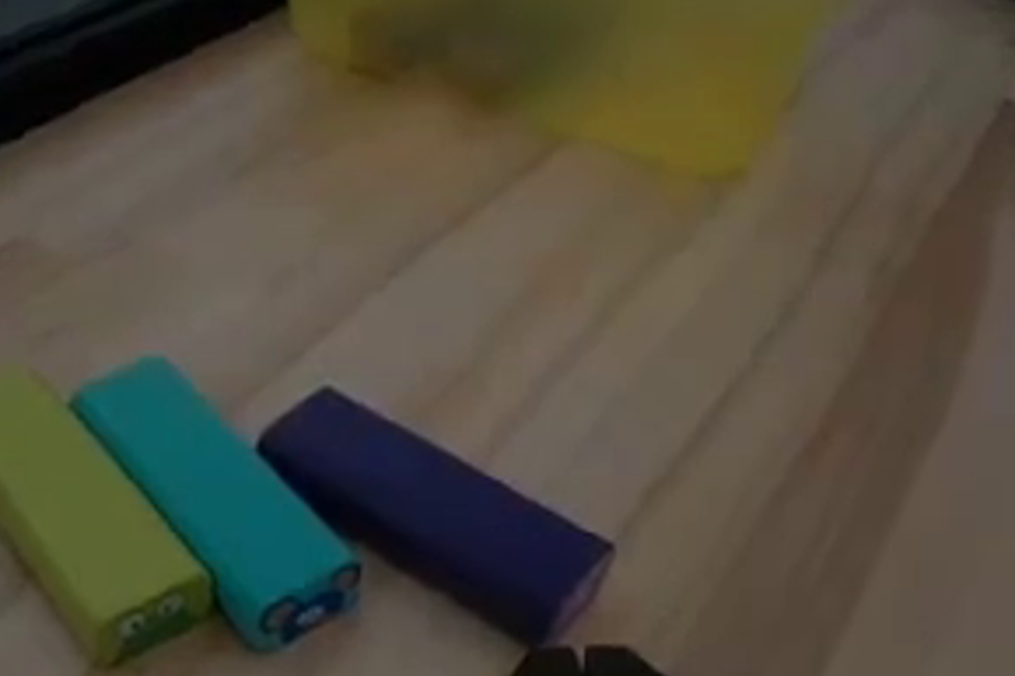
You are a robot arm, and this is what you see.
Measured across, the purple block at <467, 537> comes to 1 inch.
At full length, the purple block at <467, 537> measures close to 3 inches.
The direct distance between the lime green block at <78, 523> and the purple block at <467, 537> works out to 3 inches.
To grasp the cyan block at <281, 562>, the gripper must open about 1 inch.
